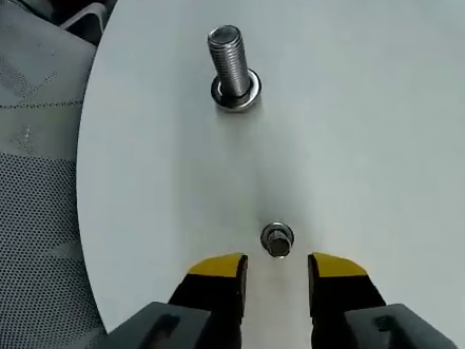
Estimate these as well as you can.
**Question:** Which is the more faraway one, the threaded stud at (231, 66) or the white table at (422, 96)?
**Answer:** the white table

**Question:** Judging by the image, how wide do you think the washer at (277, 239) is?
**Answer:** 2.1 centimeters

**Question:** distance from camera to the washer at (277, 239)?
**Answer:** 12.7 centimeters

